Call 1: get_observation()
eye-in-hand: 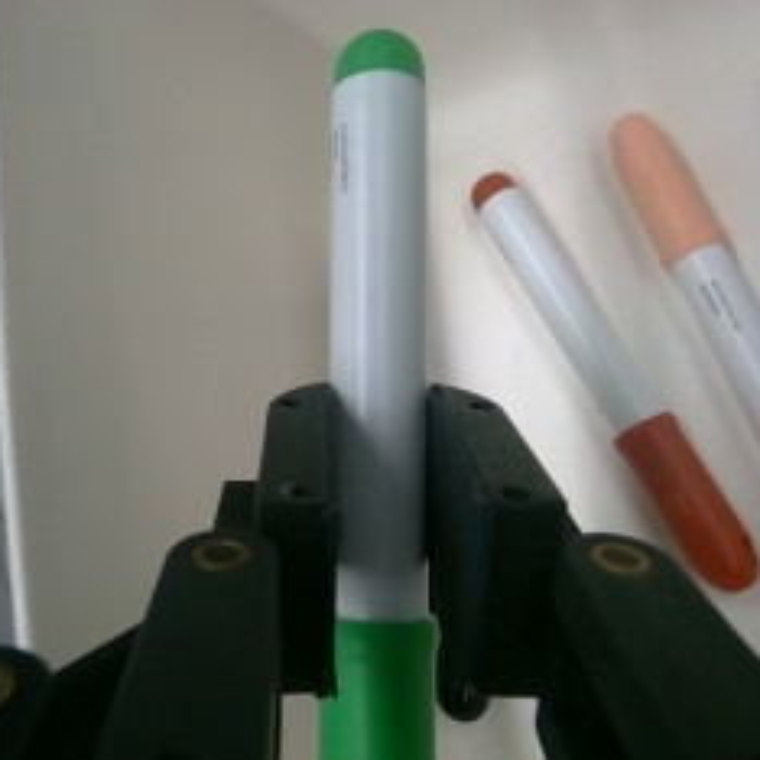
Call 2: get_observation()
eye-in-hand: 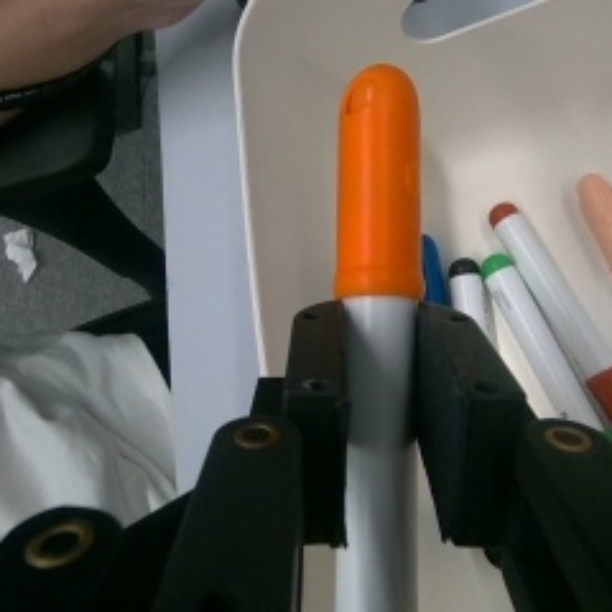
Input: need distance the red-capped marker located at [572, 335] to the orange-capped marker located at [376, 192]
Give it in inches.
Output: 6.5 in
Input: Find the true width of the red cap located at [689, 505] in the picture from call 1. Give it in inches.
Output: 0.5 in
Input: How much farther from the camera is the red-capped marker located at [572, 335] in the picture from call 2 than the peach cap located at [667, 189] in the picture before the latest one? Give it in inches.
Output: 1.7 in
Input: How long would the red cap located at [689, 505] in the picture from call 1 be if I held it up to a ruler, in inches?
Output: 1.8 in
